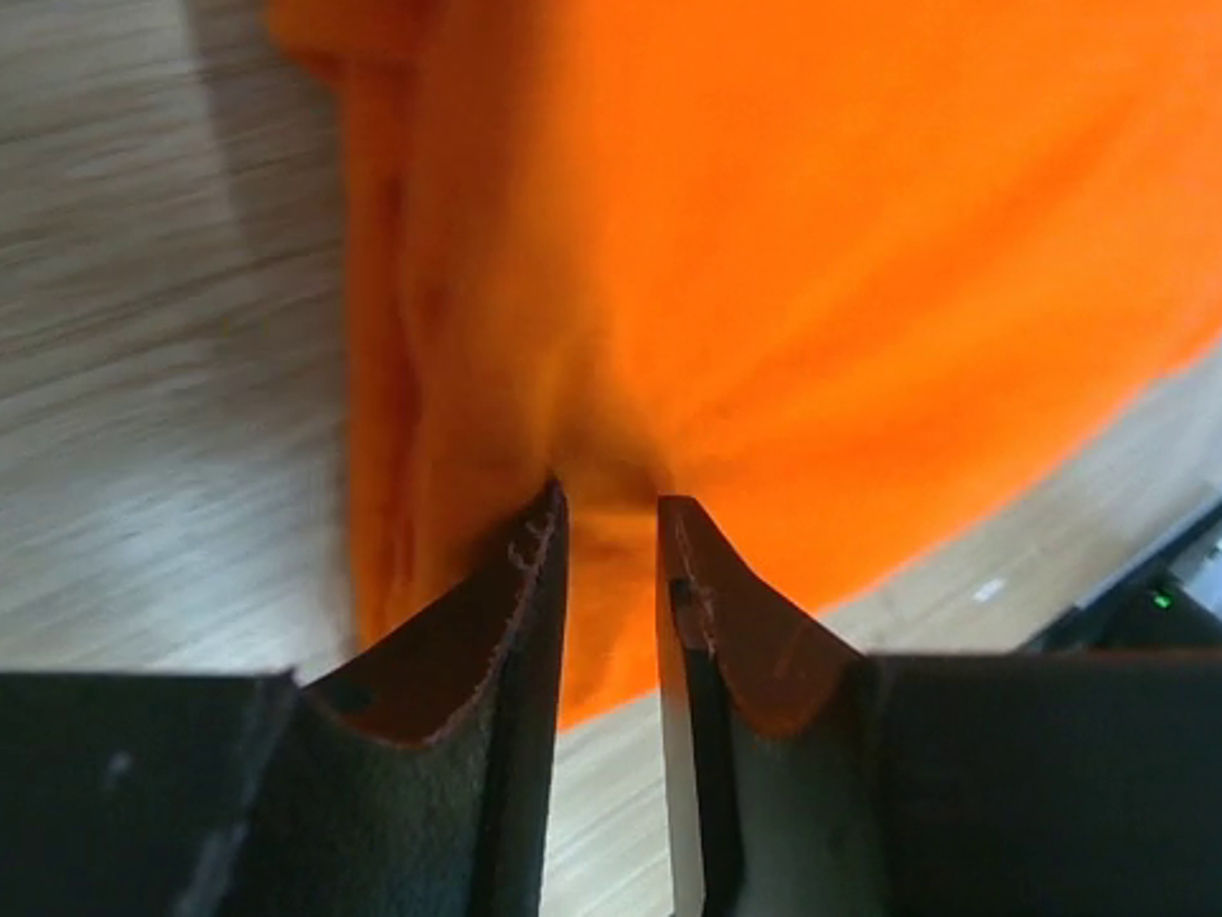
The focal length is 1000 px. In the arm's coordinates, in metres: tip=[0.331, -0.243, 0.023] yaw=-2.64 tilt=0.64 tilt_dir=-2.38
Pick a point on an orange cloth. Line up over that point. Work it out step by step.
Orange cloth: at (824, 130)
Where the gripper would land: (602, 493)
Offset right in the image ~ 0.037 m
Offset up in the image ~ 0.048 m
Image right, in the arm's axes = (cos(yaw), sin(yaw)) = (cos(-2.64), sin(-2.64)) = (-0.877, -0.481)
Image up, in the arm's axes = (-sin(yaw), cos(yaw)) = (0.481, -0.877)
Move = offset right * image right + offset up * image up = 0.037 * (-0.877, -0.481) + 0.048 * (0.481, -0.877) = (-0.009, -0.060) m
Goal = tip + move = (0.331, -0.243) + (-0.009, -0.060) = (0.322, -0.303) m
Distance to move = sqrt((-0.009)**2 + (-0.060)**2) = 0.061 m
Lined up already (within 0.02 m)? 0.061 >= 0.02, so no
